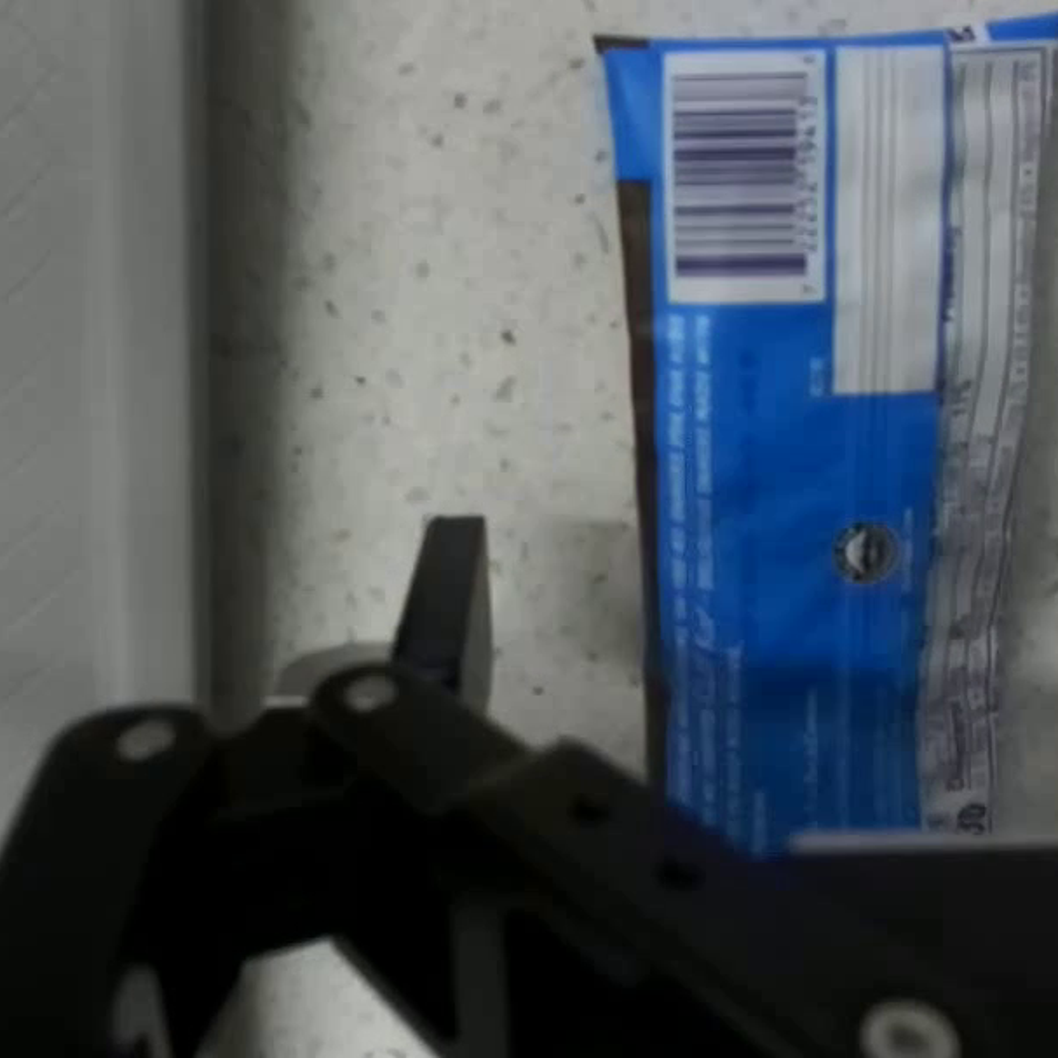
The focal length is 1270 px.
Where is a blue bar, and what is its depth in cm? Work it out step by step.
Location: (800, 483)
Opposite edges: (636, 446), (1026, 425)
Size in pixels = √((1026 − 636)² + (446 − 425)²) = 391 px
Real size ≈ 4.9 cm
Depth = focal length × real size / size in pixels = 1270 × 4.9 / 391 = 15.9 cm
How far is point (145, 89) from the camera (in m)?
0.149
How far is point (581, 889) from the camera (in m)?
0.083
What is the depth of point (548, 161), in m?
0.166
